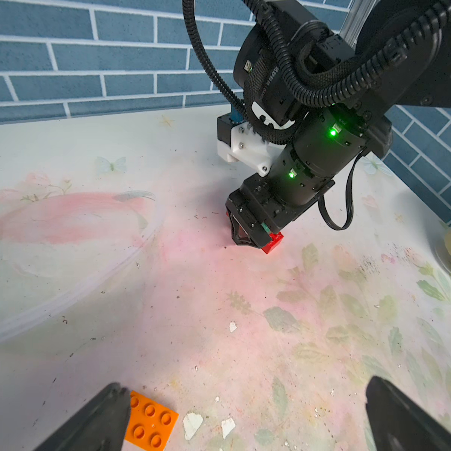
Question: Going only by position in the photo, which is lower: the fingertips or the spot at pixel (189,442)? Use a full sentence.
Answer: The spot at pixel (189,442) is lower in the photo.

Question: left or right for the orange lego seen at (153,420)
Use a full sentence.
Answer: The side of the gripper that the orange lego seen at (153,420) is on is the left.

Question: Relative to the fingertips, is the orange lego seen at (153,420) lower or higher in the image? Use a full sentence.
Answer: In the image, the orange lego seen at (153,420) appears lower than the fingertips.

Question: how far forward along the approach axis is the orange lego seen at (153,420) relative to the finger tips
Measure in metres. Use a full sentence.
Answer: To be level with the orange lego seen at (153,420), the gripper must still advance 0.069 metres.

